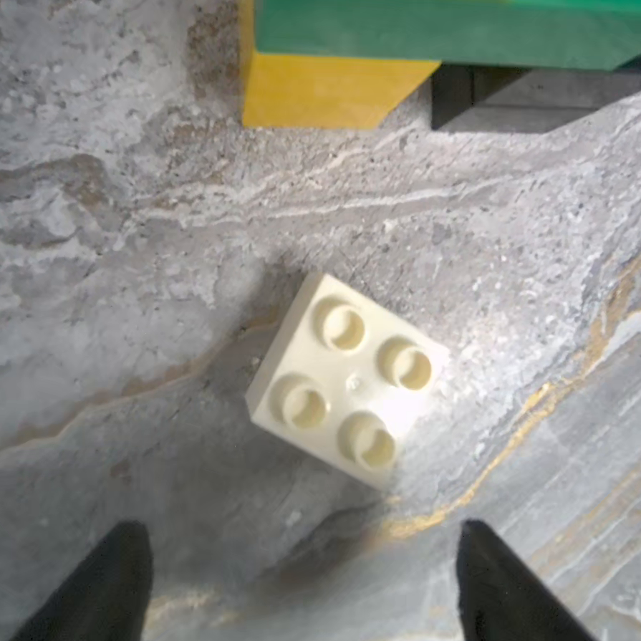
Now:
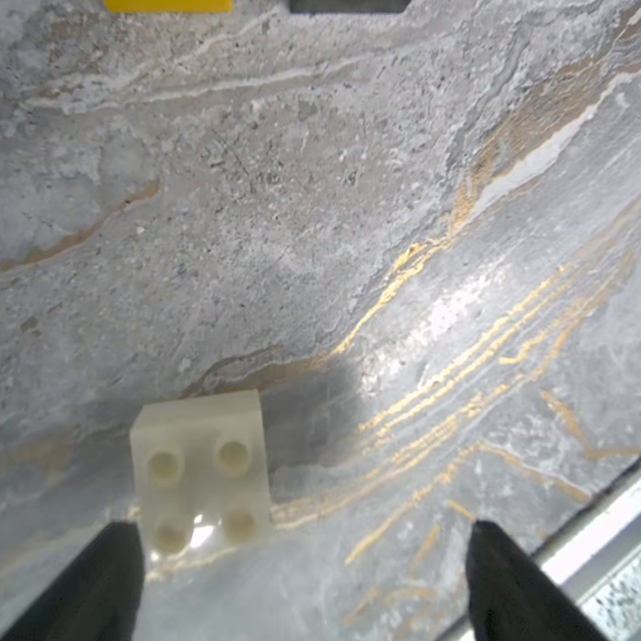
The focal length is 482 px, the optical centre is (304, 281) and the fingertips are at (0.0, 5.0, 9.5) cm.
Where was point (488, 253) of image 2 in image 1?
[621, 394]
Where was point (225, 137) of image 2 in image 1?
[353, 260]
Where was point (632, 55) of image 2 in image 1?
out of view
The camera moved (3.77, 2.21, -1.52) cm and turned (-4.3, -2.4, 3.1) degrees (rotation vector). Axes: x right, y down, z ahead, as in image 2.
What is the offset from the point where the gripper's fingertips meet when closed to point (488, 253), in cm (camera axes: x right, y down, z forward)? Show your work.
Match in image 1: (621, 394)
Lens distortion: small
Without the rotation = (621, 394) rotated by (4.3, 2.4, -3.1) degrees = (651, 341)
Shift in x = 651 - 488 = 163 px
Pixels from centre = 651 - 304 = 347 px
Depth = (focal length * move right - pixels from centre * move ahead) / shift = (482 * 3.77 - 347 * (-1.52)) / 163 = (1817.14 - (-527.44)) / 163 = 2344.58 / 163 = 14.4 cm
Right of the camera = (x - centre x) * depth / focal length = (488 - 304) * 14.4 / 482 = 5.5 cm
Down from the camera = (y - centre y) * depth / focal length = (253 - 281) * 14.4 / 482 = -0.8 cm
Offset = (right, down, depth) - fingertips = (5.5, -0.8, 14.4) - (0.0, 5.0, 9.5) = (5.5, -5.8, 4.9) cm
Between the fingers? no
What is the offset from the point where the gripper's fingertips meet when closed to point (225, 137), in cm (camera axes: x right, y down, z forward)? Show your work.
Match in image 1: (353, 260)
Lens distortion: small
Without the rotation = (353, 260) rotated by (4.3, 2.4, -3.1) degrees = (372, 220)
Shift in x = 372 - 225 = 147 px
Pixels from centre = 372 - 304 = 68 px
Depth = (focal length * move right - pixels from centre * move ahead) / shift = (482 * 3.77 - 68 * (-1.52)) / 147 = (1817.14 - (-103.36)) / 147 = 1920.5 / 147 = 13.1 cm
Right of the camera ~ -2.2 cm
Down from the camera ~ -3.7 cm
Offset = (right, down, depth) - fingertips = (-2.2, -3.7, 13.1) - (0.0, 5.0, 9.5) = (-2.2, -8.7, 3.6) cm
Between the fingers? no
